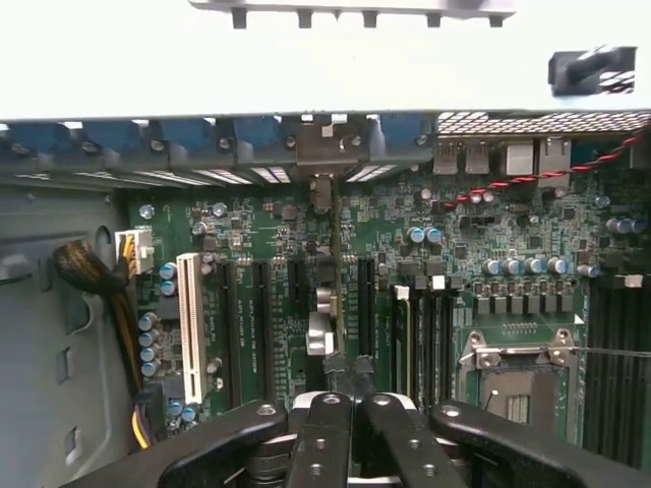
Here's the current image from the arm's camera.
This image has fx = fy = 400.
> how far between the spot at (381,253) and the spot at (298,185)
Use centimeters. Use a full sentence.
The estimated distance from the spot at (298,185) to the spot at (381,253) is 6.3 cm.
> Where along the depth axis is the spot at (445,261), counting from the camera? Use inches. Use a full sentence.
From where the picture was taken, the spot at (445,261) is about 9.5 in away.
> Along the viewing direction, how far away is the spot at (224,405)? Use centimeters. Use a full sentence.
The spot at (224,405) is at a depth of 24.3 cm.
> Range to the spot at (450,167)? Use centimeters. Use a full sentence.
From where the picture was taken, the spot at (450,167) is about 22.0 cm away.
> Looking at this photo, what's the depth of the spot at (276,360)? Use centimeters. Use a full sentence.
The spot at (276,360) lies at roughly 24.2 cm from the camera.
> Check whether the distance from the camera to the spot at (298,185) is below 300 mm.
yes
